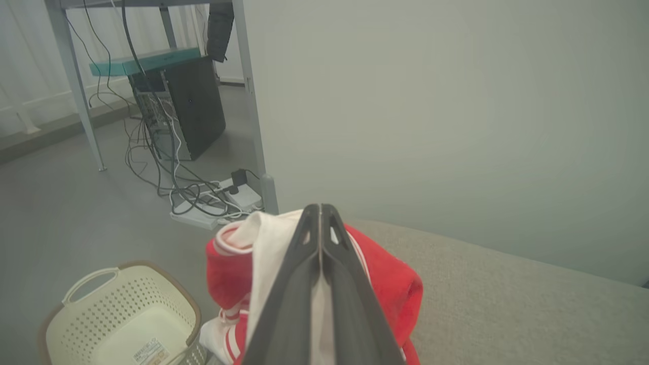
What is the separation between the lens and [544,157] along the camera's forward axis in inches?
17.84

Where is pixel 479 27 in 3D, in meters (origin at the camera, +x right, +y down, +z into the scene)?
(0.251, -0.271, 0.392)

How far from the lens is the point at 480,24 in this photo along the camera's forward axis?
0.390 meters

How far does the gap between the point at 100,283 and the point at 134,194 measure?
2.221ft

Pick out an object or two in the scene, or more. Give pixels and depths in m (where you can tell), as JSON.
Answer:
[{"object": "plain wall", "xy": [457, 102], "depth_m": 0.462}, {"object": "computer tower", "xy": [195, 106], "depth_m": 1.379}, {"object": "garment", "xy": [390, 284]}, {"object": "pale basket", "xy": [126, 303], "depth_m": 0.601}]

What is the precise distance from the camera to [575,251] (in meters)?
0.520

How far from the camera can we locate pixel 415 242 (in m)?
0.348

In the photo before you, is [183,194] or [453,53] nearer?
[453,53]

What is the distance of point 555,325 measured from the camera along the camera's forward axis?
0.773 ft

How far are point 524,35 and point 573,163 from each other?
25.0 cm

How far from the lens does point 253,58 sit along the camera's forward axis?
0.558m

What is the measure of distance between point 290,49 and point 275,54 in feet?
0.133

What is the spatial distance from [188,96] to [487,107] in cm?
137.6

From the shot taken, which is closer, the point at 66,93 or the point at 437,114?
the point at 437,114

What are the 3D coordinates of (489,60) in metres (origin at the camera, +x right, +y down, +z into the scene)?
(0.279, -0.226, 0.411)

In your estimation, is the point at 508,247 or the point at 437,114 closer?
the point at 437,114

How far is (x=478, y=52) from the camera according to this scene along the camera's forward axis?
41.1 centimetres

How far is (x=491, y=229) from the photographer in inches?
22.43
